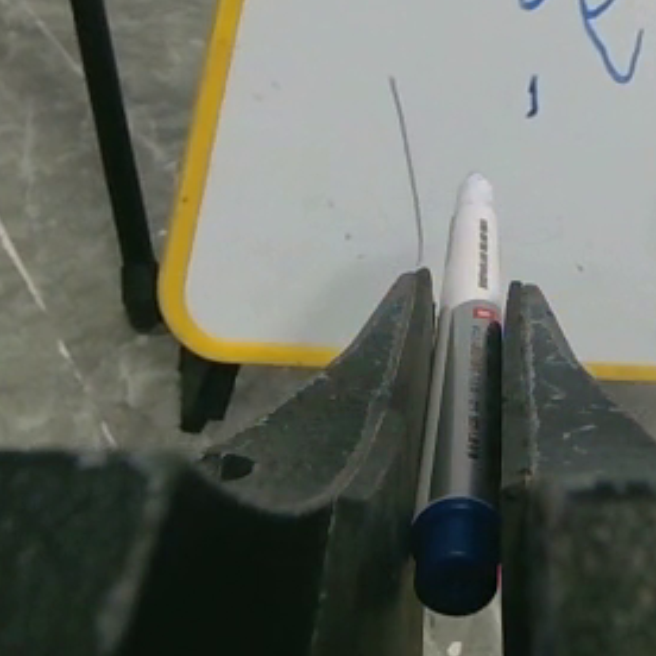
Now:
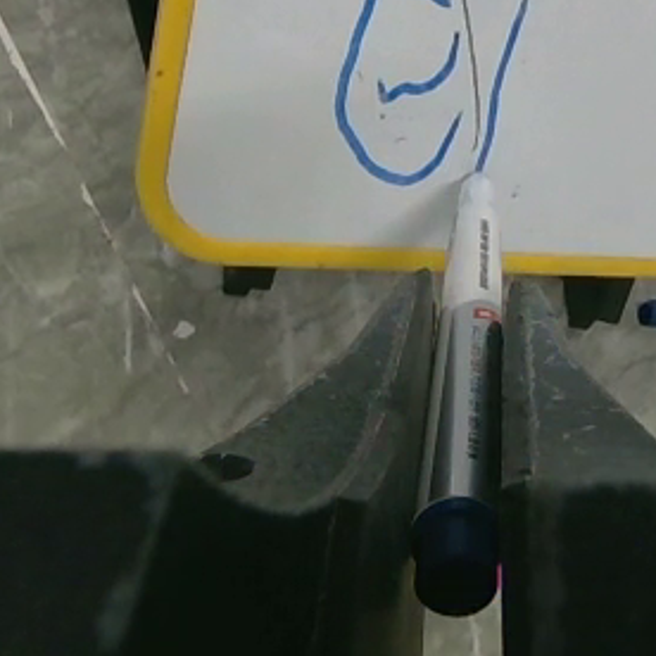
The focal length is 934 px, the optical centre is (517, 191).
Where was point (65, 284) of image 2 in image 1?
[43, 419]
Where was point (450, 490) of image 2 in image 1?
on the gripper
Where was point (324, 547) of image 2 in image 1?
on the gripper
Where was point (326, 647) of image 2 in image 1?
on the gripper
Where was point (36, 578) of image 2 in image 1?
on the gripper
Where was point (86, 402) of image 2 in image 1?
hidden
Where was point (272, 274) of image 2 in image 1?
[224, 415]
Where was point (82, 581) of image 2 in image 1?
on the gripper
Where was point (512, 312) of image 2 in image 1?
on the gripper
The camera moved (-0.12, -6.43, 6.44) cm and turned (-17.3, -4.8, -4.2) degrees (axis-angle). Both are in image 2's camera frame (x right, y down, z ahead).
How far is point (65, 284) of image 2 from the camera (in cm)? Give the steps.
In image 1: (43, 419)
Lens distortion: small
Without the rotation = (43, 419) rotated by (17.3, 4.8, 4.2) degrees = (142, 99)
Parallax in y = 99 - 284 = -185 px
Pixels from centre = 99 - 191 = -92 px
Depth = (focal length * move down - pixels from centre * move ahead) / parallax = (934 * (-6.43) - (-92) * 6.44) / (-185) = (-6005.62 - (-592.48)) / (-185) = -5413.14 / (-185) = 29.3 cm
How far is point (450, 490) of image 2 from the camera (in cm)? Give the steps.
In image 1: it moves with the camera, so can't triangulate
Depth by eye ~ 9.8 cm
